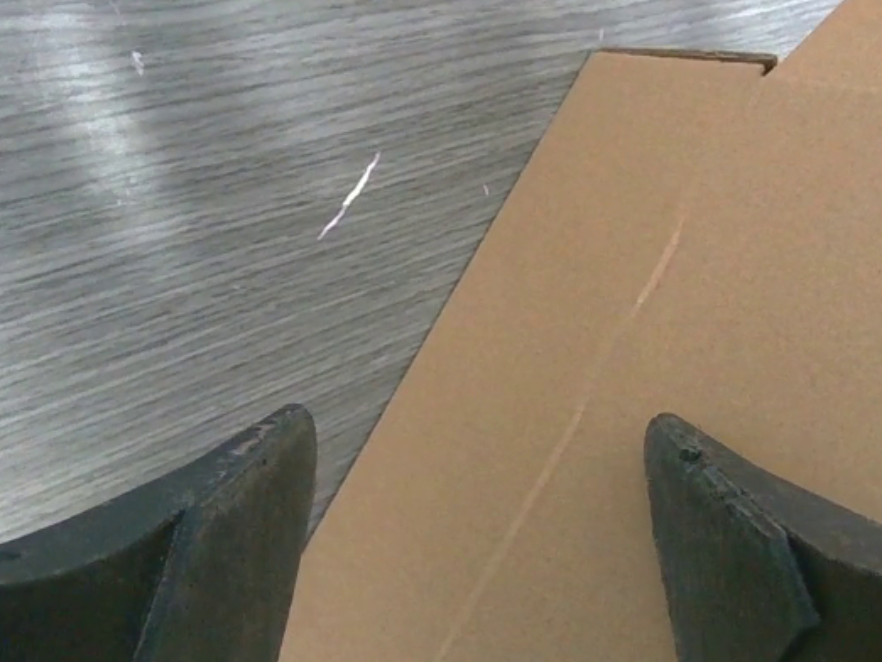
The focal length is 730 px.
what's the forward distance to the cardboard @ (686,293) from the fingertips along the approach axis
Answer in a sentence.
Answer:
The fingertips would come level with the cardboard @ (686,293) after a forward move of 26 mm.
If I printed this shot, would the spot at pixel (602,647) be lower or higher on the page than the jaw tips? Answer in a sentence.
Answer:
In the shot, the spot at pixel (602,647) appears lower than the jaw tips.
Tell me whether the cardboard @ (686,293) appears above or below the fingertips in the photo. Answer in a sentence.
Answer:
In the photo, the cardboard @ (686,293) is above the fingertips.
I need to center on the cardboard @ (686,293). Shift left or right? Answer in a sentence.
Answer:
To center on the cardboard @ (686,293), the arm must translate right.
